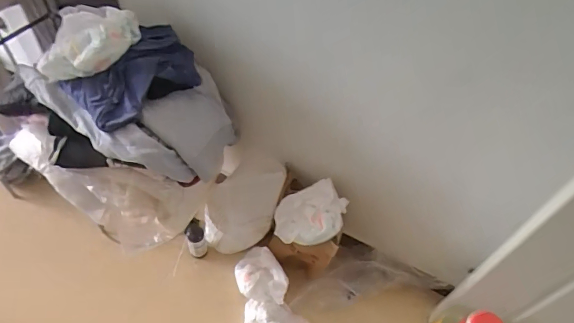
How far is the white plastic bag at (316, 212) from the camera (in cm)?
113.5
